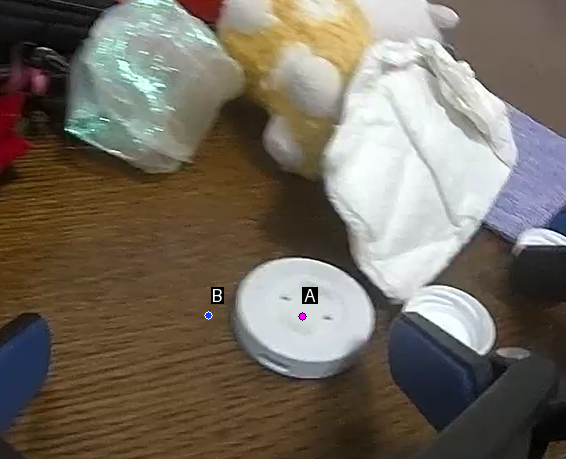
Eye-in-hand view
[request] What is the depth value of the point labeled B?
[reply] 18.9 centimeters
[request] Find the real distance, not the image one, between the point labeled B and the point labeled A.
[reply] 2.9 centimeters
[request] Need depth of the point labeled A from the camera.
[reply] 18.3 centimeters
